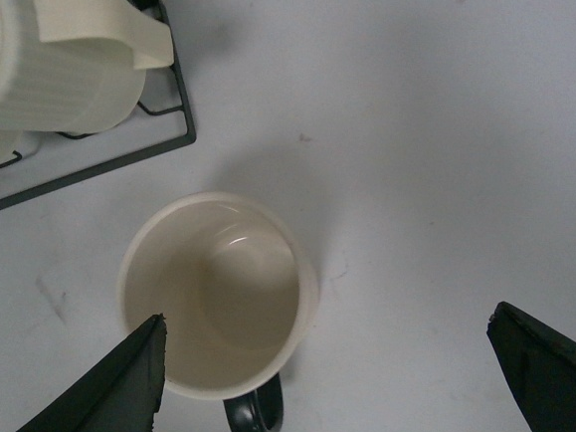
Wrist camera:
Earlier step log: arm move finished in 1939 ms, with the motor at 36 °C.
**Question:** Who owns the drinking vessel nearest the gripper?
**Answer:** Can't tell from the photo

**Question:** So how far away from us is point column 403, row 424 in this picture? Spell it out.
**Answer:** twenty-three centimetres

**Question:** Does point column 516, row 399 appear deeper in the image than point column 167, row 162? (yes/no)
**Answer:** no

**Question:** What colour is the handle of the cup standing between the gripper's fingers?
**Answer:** Black

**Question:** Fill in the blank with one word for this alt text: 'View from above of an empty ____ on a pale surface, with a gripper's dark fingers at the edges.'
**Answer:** Cup

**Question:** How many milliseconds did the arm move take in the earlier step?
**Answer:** The arm move took 1939 ms.

**Question:** distance camera the cup at column 217, row 292
Spell it out.
**Answer:** twenty-six centimetres

